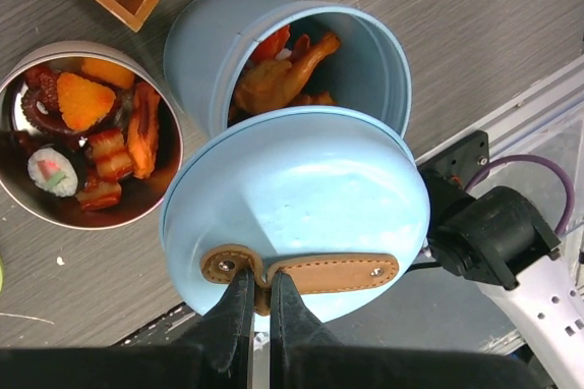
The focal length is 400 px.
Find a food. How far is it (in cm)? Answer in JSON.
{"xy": [143, 124], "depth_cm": 26.8}
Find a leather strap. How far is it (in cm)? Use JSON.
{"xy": [327, 273], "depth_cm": 15.2}
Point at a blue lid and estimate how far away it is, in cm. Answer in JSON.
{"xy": [301, 180], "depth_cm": 12.6}
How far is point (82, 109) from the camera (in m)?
0.250
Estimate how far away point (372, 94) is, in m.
0.234
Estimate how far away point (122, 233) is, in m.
0.359
